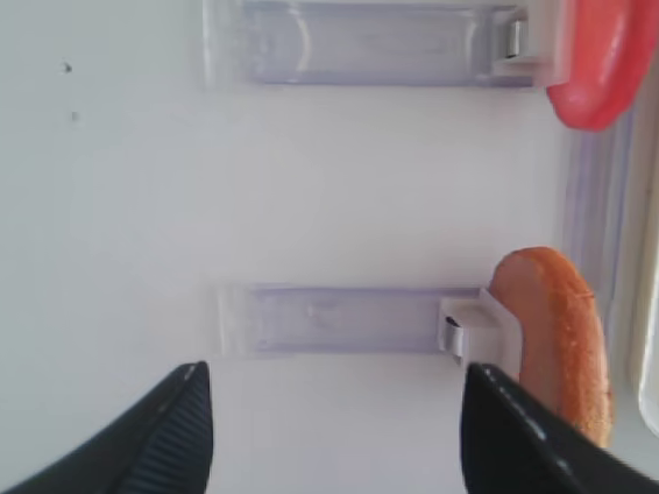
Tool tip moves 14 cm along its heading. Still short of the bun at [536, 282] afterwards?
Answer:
No
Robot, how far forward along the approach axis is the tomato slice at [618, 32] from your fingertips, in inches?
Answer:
About 4.4 in, forward only.
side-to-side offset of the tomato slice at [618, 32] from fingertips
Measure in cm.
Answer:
From here, 9.9 cm to the right.
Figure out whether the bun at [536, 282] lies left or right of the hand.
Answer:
Right, no doubt.
